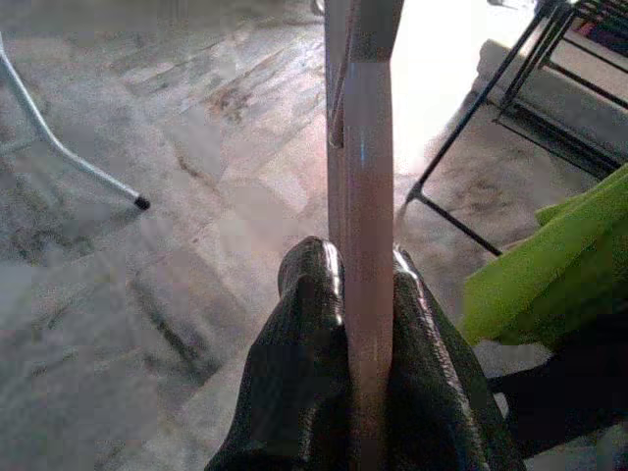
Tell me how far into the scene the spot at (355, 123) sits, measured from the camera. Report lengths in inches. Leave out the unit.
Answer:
2.4
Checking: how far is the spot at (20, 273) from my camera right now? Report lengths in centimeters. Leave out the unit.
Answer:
73.4
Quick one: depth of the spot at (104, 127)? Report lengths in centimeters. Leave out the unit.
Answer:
99.4
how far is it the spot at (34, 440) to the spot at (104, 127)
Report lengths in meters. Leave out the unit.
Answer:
0.709
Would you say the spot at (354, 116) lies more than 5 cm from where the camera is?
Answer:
Yep
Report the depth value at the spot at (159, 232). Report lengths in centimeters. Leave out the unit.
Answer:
84.7
